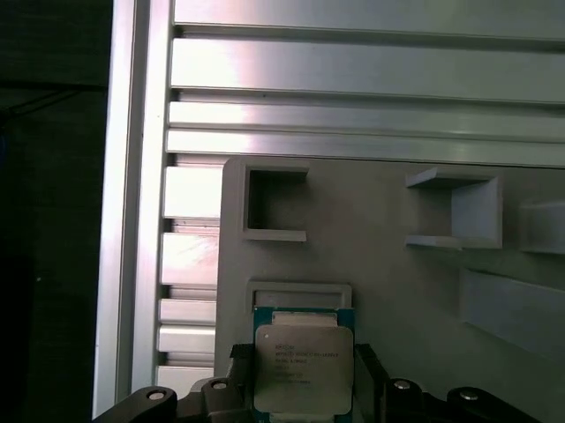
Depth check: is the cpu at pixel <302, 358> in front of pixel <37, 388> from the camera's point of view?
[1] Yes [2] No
1

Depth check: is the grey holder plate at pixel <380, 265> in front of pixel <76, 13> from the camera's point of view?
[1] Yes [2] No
1

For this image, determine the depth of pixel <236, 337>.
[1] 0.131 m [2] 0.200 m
2

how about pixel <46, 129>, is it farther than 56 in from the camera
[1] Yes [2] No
2

